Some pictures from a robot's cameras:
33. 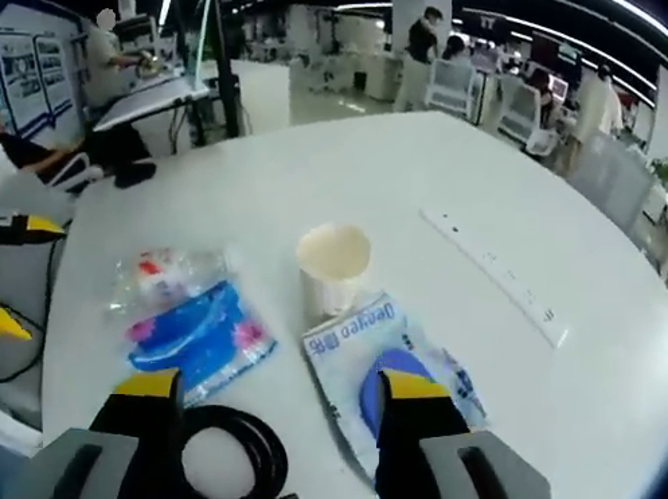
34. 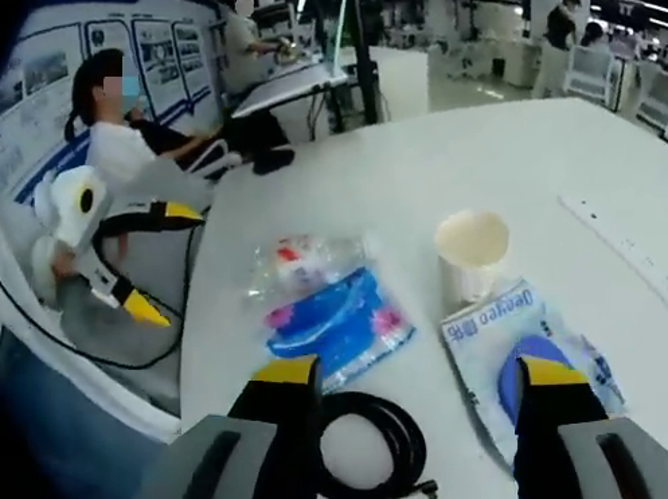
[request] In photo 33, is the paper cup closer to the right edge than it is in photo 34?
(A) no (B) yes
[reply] A
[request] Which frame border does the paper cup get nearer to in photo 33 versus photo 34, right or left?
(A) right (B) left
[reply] B
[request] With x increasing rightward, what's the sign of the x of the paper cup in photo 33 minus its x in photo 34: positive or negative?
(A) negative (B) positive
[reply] A
